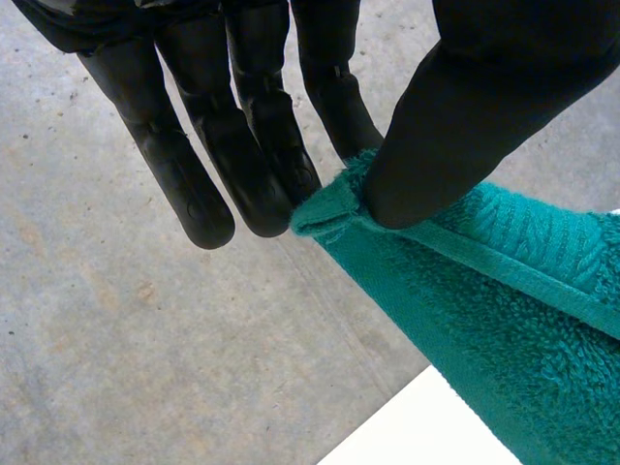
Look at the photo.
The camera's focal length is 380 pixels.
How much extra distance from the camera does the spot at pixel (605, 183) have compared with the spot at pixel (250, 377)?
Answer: 241 millimeters
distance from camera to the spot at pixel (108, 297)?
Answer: 627 millimeters
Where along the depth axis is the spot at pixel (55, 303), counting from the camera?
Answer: 608 millimeters
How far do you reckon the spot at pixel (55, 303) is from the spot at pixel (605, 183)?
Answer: 1173 millimeters
